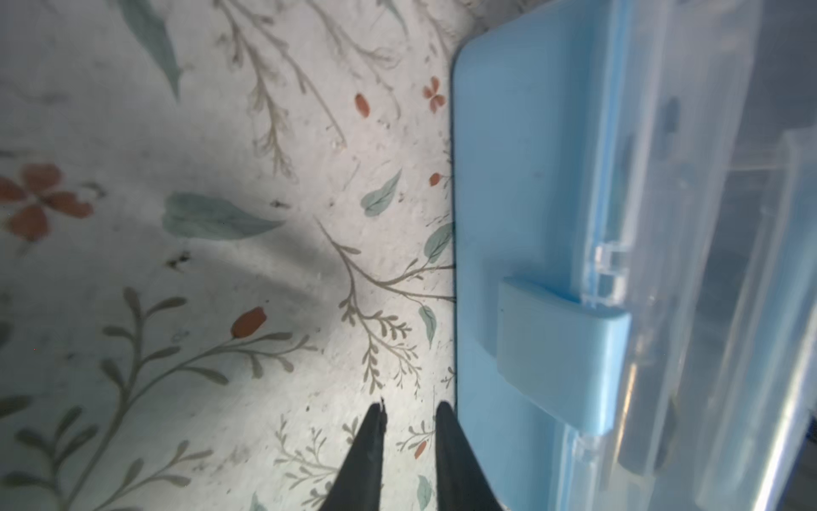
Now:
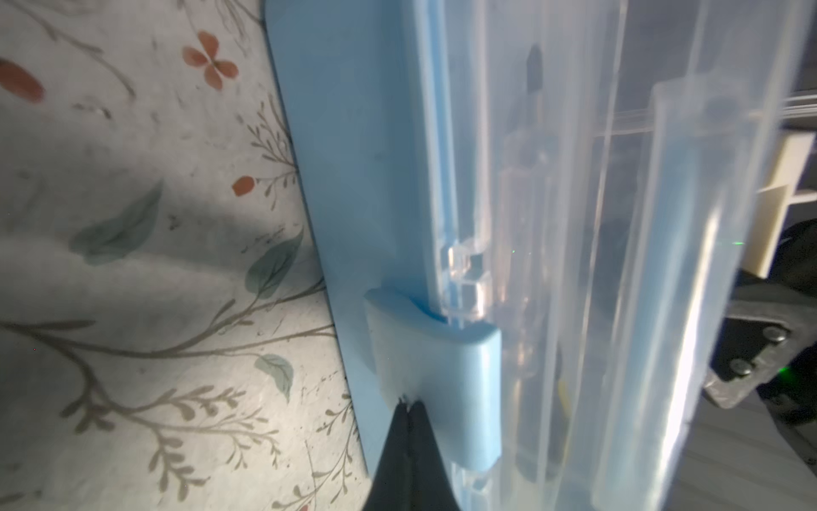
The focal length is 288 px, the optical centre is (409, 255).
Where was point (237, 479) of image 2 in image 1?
[396, 395]
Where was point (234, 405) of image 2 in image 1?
[404, 336]
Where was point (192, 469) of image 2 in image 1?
[378, 373]
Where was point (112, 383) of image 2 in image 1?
[359, 295]
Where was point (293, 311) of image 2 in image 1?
[443, 278]
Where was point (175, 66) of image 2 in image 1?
[418, 98]
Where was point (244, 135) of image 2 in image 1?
[440, 144]
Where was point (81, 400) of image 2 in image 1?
[347, 300]
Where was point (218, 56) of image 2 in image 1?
[437, 92]
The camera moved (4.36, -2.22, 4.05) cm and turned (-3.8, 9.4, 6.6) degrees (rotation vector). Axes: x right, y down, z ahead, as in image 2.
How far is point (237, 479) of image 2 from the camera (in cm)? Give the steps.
In image 1: (396, 395)
Lens distortion: small, but non-square pixels can throw off triangulation
Depth by eye ≈ 11.4 cm
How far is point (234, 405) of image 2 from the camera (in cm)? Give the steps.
In image 1: (404, 336)
Lens distortion: small, but non-square pixels can throw off triangulation
Depth by eye ≈ 10.9 cm
